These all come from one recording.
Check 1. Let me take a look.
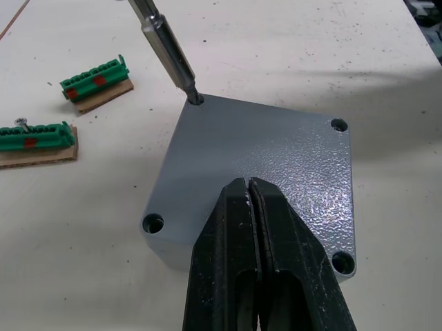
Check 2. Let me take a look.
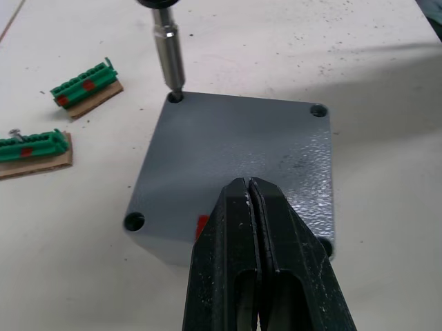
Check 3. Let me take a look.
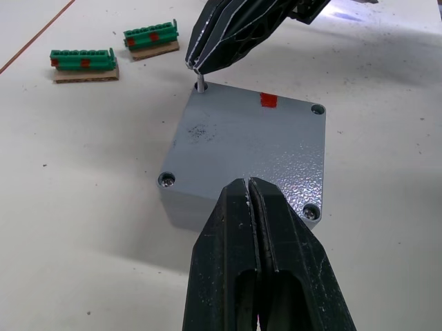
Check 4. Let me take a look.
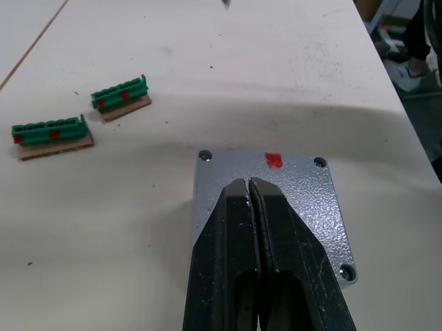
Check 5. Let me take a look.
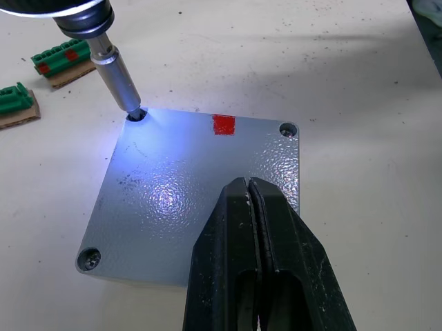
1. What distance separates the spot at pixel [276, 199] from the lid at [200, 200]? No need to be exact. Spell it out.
four centimetres
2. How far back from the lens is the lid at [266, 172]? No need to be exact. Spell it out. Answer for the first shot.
eleven centimetres
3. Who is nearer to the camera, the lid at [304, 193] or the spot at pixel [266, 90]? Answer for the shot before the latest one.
the lid at [304, 193]
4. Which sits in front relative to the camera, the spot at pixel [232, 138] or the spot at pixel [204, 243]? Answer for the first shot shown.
the spot at pixel [204, 243]
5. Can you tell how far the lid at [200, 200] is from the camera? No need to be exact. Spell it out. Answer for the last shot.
eleven centimetres
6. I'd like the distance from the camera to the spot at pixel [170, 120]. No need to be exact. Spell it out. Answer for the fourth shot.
twenty-four centimetres
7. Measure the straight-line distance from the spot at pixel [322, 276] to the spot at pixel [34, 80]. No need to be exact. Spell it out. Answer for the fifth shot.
twenty-three centimetres
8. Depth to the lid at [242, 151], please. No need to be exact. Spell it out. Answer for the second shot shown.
eleven centimetres
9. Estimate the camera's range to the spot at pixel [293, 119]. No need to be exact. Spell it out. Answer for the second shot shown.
twelve centimetres
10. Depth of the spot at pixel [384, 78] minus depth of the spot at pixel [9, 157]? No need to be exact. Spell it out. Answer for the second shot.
four centimetres
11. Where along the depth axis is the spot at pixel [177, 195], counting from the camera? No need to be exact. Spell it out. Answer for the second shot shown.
ten centimetres
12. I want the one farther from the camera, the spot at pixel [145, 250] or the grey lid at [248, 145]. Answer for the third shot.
the spot at pixel [145, 250]
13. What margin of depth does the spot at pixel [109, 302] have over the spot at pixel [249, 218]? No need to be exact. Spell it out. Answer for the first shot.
six centimetres
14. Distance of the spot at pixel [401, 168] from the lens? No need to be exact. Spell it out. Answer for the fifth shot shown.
seventeen centimetres
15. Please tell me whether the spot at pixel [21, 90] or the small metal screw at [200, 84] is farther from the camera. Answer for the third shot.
the spot at pixel [21, 90]
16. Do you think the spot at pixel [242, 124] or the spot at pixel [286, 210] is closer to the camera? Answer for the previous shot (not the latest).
the spot at pixel [286, 210]
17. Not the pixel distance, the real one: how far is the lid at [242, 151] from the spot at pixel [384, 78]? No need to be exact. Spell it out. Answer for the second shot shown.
seventeen centimetres
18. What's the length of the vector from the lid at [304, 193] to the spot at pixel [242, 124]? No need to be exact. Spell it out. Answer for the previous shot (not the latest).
twelve centimetres
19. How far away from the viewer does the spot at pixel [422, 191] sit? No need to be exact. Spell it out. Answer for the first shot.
seventeen centimetres
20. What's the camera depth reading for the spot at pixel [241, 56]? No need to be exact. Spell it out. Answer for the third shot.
fifteen centimetres
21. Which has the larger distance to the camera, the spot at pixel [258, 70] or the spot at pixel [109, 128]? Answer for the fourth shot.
the spot at pixel [258, 70]
